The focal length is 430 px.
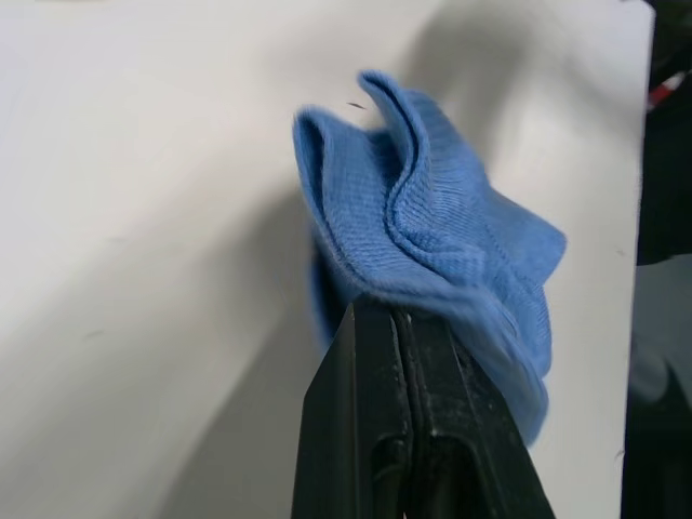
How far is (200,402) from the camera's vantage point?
0.116m

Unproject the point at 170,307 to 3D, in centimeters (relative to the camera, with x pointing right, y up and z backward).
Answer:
(-5.1, -1.5, -12.6)

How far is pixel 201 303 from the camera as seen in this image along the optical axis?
13.0 centimetres

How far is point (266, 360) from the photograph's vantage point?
0.416 feet

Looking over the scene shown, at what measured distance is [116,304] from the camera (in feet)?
0.401

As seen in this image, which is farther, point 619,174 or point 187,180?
point 619,174

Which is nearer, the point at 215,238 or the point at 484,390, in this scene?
the point at 484,390

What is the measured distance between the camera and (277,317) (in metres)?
0.135

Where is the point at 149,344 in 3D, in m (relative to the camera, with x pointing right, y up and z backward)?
(-0.055, -0.025, -0.120)

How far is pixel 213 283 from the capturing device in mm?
134

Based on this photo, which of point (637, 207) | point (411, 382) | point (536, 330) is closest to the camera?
point (411, 382)

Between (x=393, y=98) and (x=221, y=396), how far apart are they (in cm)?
9.2

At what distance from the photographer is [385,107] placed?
0.357ft

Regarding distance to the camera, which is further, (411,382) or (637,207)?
(637,207)

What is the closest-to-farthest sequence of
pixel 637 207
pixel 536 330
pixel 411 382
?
1. pixel 411 382
2. pixel 536 330
3. pixel 637 207

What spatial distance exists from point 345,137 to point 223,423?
8.1 centimetres

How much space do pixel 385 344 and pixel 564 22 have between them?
0.426 metres

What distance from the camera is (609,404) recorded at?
166mm

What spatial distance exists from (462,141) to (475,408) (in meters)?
0.093

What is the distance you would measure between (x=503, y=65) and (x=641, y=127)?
0.121 meters

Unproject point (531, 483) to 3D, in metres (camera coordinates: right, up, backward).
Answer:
(0.024, -0.029, -0.054)

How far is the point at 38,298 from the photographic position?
0.116 m

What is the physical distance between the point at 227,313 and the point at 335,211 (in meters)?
0.059
